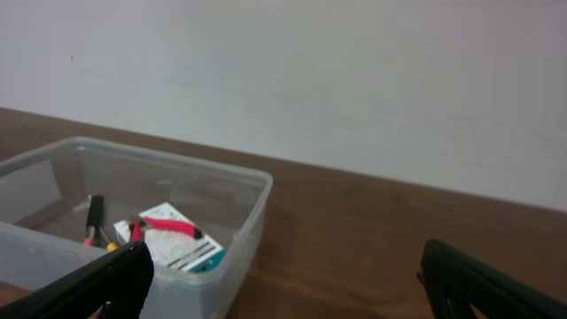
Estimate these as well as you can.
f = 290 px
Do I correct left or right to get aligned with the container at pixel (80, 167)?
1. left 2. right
1
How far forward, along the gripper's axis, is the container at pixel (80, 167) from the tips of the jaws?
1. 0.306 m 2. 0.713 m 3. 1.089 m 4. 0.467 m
1
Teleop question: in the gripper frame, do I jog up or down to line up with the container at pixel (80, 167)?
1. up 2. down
2
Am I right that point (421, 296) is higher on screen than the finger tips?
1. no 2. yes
1
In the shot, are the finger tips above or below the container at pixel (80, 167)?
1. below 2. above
1
